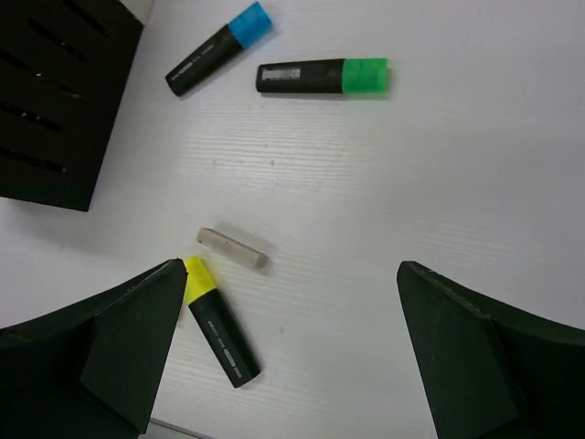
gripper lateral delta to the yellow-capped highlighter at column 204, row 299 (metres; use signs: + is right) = -0.066
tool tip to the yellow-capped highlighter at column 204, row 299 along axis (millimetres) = 52
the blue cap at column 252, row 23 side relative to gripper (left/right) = left
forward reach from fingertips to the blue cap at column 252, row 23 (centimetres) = 23.7
